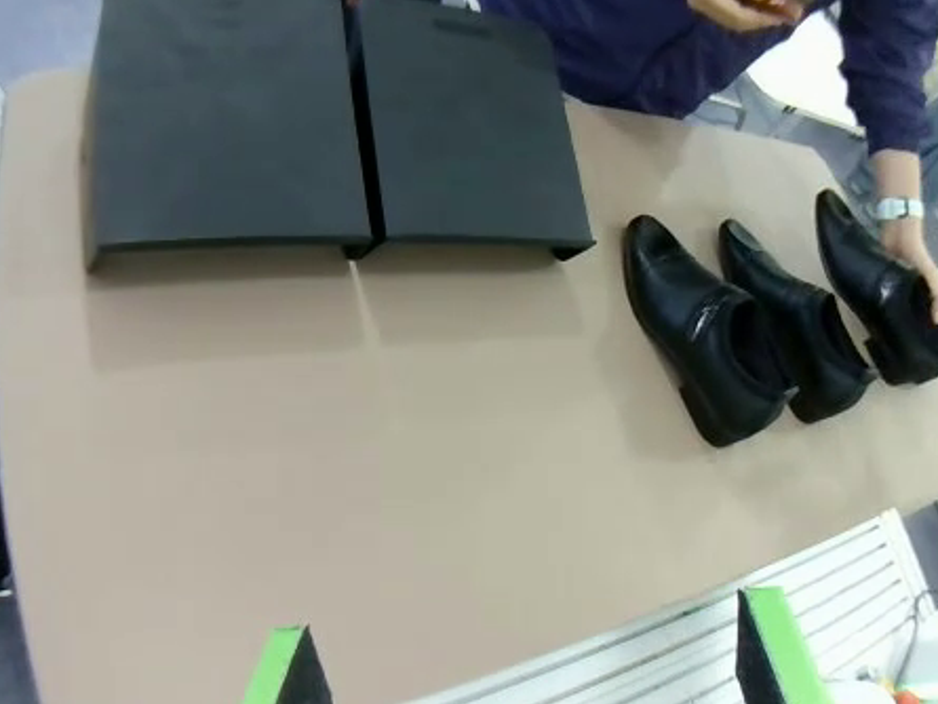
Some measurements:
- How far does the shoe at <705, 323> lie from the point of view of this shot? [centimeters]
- 72.4 cm
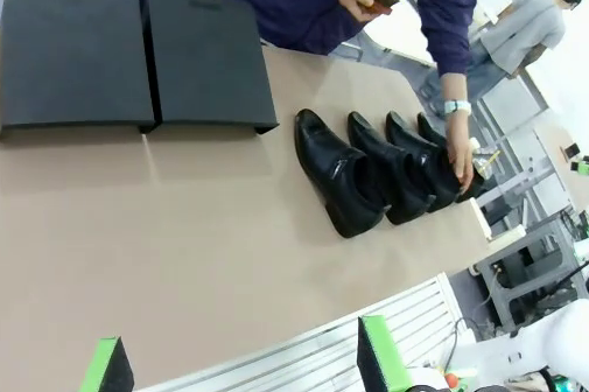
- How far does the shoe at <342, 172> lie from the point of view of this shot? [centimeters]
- 71.9 cm
